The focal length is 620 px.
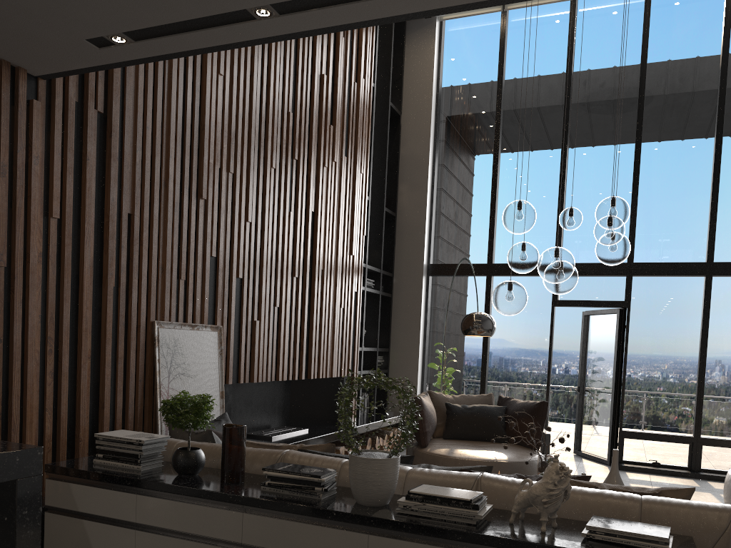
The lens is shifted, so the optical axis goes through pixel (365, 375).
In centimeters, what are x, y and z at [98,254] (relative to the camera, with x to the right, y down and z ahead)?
(-155, -71, 363)

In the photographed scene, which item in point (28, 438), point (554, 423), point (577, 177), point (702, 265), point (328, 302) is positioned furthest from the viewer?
point (554, 423)

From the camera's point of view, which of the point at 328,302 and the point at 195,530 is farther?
the point at 328,302

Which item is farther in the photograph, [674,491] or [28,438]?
[28,438]

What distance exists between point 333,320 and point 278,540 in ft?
13.7

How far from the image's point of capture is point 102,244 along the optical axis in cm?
365

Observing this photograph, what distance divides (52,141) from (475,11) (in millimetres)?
6790

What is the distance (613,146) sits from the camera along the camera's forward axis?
25.3ft

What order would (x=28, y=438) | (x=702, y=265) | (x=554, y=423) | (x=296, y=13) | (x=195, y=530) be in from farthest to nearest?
1. (x=554, y=423)
2. (x=702, y=265)
3. (x=28, y=438)
4. (x=195, y=530)
5. (x=296, y=13)

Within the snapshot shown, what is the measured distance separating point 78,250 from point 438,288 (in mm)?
5785

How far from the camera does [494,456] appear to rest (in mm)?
5773

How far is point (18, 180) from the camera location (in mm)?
3104

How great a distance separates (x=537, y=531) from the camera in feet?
7.61

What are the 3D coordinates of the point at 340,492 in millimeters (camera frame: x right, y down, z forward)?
(-112, 520, 2773)

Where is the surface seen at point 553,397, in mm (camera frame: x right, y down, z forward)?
(3768, 429, 12516)

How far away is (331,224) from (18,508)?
18.3ft

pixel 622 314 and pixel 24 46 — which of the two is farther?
pixel 622 314

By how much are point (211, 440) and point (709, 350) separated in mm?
6336

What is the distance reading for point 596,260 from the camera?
7.84 meters

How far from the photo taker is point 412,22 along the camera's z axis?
8394 mm

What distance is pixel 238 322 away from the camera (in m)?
4.97

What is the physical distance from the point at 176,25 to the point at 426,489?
2.18 metres

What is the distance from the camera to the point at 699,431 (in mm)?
7347
